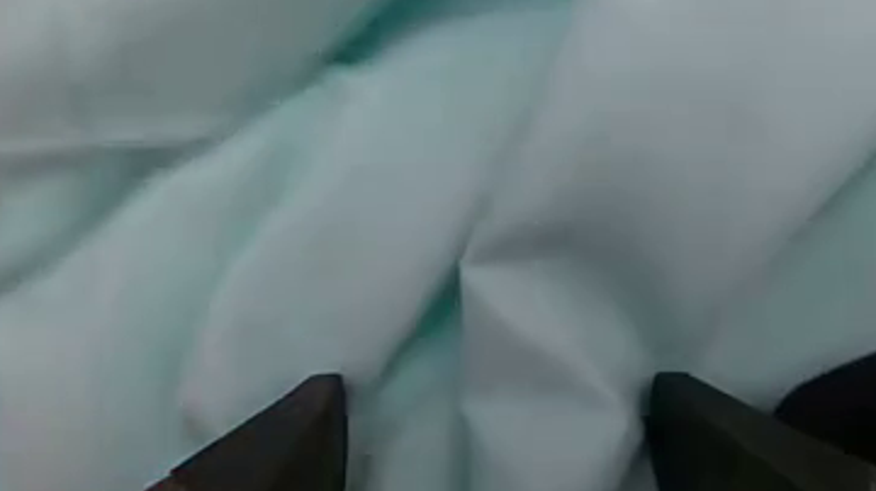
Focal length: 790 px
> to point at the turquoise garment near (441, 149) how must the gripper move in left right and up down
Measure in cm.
0.7cm left; 3.4cm up.
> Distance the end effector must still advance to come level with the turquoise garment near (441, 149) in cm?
1.7cm.
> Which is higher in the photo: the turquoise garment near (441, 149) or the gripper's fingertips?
The turquoise garment near (441, 149).
